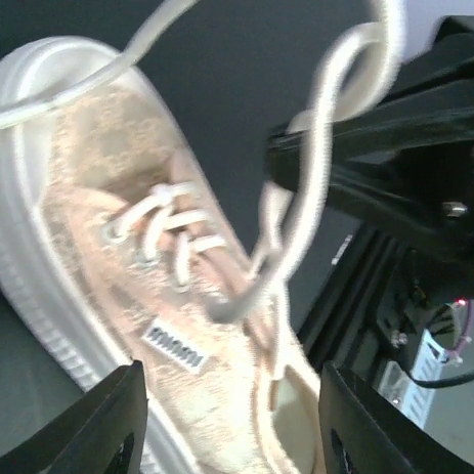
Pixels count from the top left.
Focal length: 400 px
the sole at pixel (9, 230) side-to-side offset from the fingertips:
85 millimeters to the left
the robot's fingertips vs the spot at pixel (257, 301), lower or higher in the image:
lower
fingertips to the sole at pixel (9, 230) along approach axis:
65 millimeters
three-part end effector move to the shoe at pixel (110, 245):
47 millimeters to the left / 7 millimeters up / 65 millimeters forward
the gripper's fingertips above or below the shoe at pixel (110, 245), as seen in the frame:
below
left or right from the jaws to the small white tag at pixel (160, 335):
left
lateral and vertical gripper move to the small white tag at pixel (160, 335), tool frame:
28 millimeters to the left / 23 millimeters down
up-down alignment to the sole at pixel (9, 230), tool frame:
12 millimeters up
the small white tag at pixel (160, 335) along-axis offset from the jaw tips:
50 millimeters
